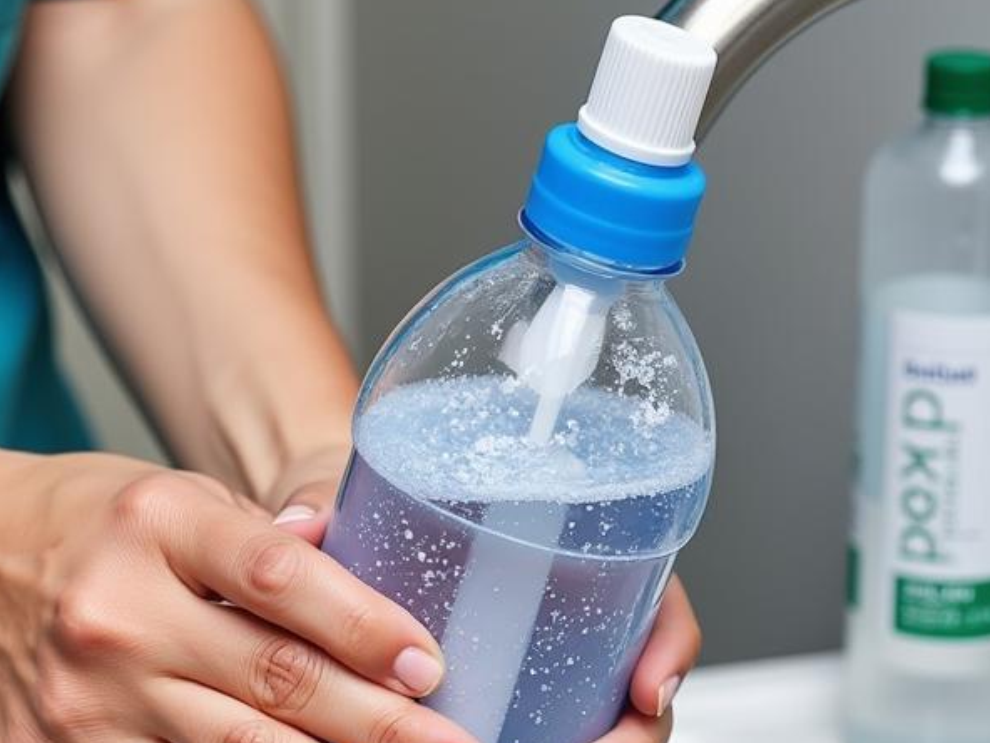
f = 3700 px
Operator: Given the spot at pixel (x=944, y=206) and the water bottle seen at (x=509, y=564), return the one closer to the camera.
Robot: The water bottle seen at (x=509, y=564)
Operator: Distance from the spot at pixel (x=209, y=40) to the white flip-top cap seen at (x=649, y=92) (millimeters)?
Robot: About 497 mm
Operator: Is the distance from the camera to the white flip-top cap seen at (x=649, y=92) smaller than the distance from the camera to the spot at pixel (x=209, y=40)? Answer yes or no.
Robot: Yes
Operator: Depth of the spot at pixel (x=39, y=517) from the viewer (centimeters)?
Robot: About 104.8 cm
